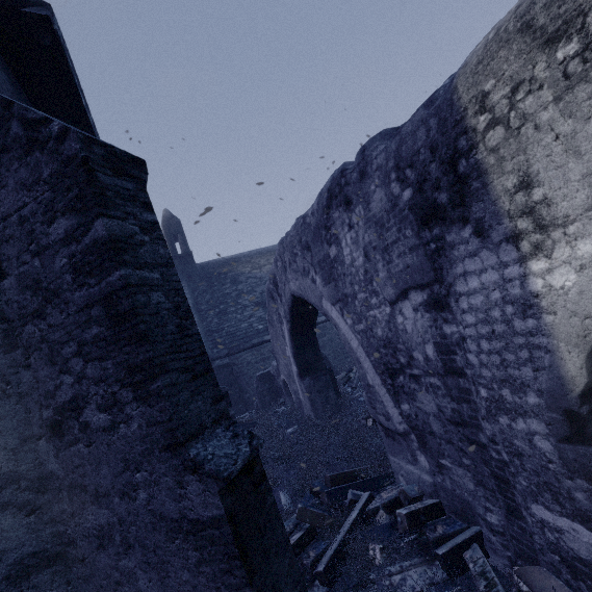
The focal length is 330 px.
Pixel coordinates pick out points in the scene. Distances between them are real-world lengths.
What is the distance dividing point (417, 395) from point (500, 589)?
1741 millimetres

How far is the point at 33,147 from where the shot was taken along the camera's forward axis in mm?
2767

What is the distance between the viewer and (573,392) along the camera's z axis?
199 centimetres

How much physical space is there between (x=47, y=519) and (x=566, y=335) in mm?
4198

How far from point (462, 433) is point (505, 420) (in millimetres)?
715

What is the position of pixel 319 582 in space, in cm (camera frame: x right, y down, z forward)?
(27, 324, 371)

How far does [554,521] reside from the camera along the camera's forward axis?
2452 millimetres

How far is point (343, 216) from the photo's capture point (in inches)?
165

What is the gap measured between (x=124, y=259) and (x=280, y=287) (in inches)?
227

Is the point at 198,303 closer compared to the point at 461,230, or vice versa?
the point at 461,230

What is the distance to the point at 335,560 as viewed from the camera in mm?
3750

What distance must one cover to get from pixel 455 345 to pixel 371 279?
129 centimetres

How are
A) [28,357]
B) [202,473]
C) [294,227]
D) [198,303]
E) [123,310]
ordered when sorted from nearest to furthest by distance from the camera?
1. [202,473]
2. [123,310]
3. [28,357]
4. [294,227]
5. [198,303]

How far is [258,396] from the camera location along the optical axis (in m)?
13.4

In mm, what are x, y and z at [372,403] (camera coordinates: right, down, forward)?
(1135, 1581, 4861)

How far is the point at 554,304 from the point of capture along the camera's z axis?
78.0 inches

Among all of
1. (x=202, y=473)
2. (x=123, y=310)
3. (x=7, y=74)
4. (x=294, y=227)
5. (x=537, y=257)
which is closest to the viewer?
(x=537, y=257)

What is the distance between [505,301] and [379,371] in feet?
7.71

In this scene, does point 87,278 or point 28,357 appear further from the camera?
point 28,357

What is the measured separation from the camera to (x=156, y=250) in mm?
2999

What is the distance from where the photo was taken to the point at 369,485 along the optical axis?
5048mm

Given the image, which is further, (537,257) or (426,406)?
(426,406)

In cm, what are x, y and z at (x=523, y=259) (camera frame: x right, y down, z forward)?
(144, -23, 209)
